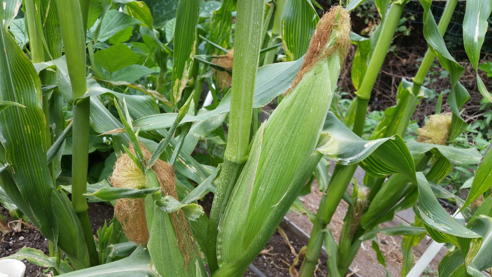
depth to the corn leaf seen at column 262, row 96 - 41.1 cm
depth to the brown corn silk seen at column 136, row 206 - 36.8 cm
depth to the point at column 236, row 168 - 34.7 cm
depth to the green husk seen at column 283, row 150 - 34.2 cm
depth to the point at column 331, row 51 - 35.5 cm
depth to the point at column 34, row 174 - 37.2 cm
